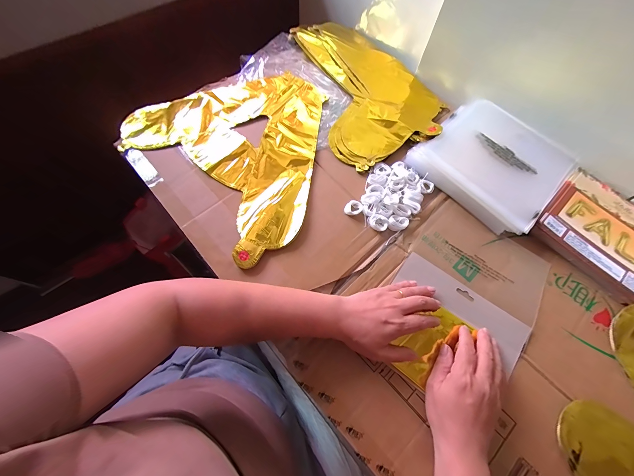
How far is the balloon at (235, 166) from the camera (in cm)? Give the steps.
Edge pixels: (117, 149), (316, 149)
Real span: about 36.6 cm
Apparent span = 316 - 117 = 199 px
Focal length: about 270 px
Depth = focal length * real span / apparent span = 270 * 36.6 / 199 = 49.7 cm
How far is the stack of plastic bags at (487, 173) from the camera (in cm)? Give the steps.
Edge pixels: (441, 122), (548, 203)
Real span: about 23.7 cm
Apparent span = sqrt((548 - 441)^2 + (203 - 122)^2) = 134 px
Depth = focal length * real span / apparent span = 270 * 23.7 / 134 = 47.8 cm
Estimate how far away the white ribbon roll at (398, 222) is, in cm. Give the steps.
Edge pixels: (388, 223), (409, 223)
Real span: about 3.4 cm
Apparent span = 409 - 388 = 21 px
Depth = focal length * real span / apparent span = 270 * 3.4 / 21 = 43.7 cm
